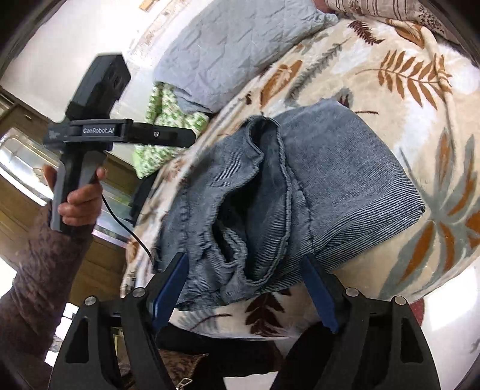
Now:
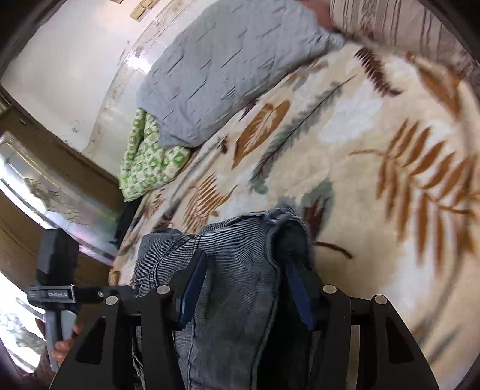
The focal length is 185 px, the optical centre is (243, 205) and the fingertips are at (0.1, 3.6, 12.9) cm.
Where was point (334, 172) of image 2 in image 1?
[347, 83]
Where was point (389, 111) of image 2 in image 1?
[377, 50]
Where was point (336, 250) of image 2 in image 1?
[365, 113]
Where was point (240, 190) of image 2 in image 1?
[276, 111]
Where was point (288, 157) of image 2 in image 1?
[310, 87]
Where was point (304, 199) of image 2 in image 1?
[331, 99]
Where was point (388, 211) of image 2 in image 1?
[390, 89]
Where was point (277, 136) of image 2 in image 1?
[298, 78]
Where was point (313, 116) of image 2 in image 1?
[323, 64]
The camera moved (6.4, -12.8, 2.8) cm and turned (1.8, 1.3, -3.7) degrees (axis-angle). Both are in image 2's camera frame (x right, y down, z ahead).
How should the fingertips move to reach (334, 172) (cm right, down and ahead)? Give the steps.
Same point in image 1: (347, 83)
Lens distortion: too large to triangulate
Depth ≈ 17.5 cm
Right of the camera ≈ 9.5 cm
Down from the camera ≈ -3.4 cm
Offset = (right, down, depth) - fingertips = (9.5, -3.4, 17.5) - (0.1, 3.6, 12.9) = (9.4, -7.0, 4.6) cm
Would closing now pinch that exact spot? no
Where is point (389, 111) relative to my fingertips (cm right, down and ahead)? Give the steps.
Same point in image 1: (377, 50)
Lens distortion: too large to triangulate
Depth ≈ 14.4 cm
Right of the camera ≈ 17.1 cm
Down from the camera ≈ -11.0 cm
Offset = (right, down, depth) - fingertips = (17.1, -11.0, 14.4) - (0.1, 3.6, 12.9) = (17.0, -14.6, 1.5) cm
Would closing now pinch that exact spot? no
